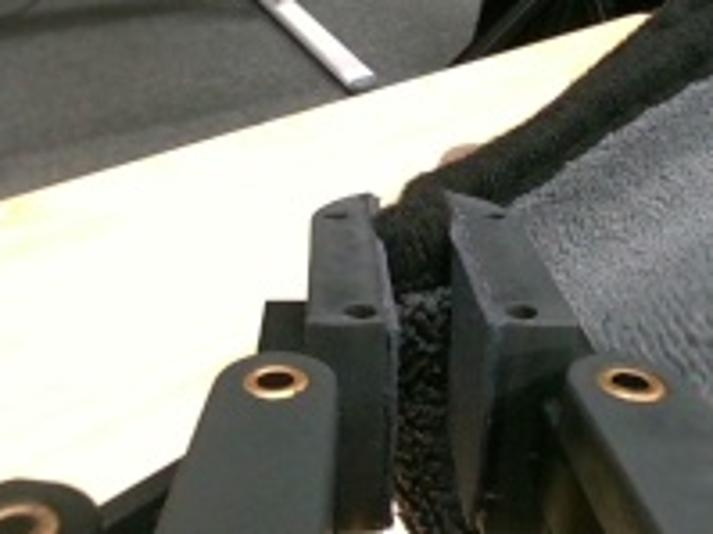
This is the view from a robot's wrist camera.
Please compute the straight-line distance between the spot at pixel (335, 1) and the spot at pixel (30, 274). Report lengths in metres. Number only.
1.65

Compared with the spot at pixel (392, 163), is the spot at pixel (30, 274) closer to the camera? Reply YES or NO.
YES

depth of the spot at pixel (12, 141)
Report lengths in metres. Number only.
1.30

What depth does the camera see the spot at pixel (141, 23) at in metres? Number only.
1.63

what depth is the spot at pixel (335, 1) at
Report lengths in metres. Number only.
1.83

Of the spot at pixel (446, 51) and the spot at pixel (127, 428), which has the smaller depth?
spot at pixel (127, 428)

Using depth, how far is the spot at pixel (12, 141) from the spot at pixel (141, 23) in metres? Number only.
0.47

